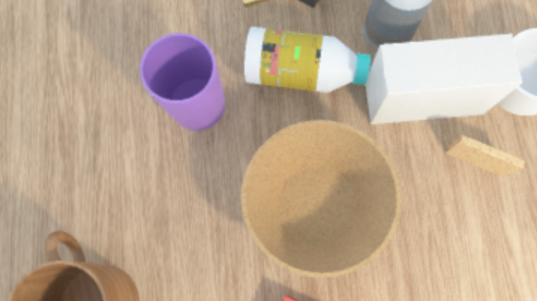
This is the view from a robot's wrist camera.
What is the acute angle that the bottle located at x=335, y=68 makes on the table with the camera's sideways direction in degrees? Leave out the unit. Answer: 8
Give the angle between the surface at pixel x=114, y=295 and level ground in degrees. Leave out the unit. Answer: 89
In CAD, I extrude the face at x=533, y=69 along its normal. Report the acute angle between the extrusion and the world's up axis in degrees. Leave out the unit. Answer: 0
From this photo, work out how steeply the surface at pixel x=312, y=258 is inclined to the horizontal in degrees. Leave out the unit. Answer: 61
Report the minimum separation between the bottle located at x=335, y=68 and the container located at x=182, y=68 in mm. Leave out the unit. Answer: 25
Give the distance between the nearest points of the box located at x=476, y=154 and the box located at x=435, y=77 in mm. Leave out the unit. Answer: 32
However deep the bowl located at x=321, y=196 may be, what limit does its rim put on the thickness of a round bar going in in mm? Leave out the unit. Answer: 136
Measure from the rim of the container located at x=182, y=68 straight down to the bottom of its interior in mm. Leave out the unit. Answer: 77
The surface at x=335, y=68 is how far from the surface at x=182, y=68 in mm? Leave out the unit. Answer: 154
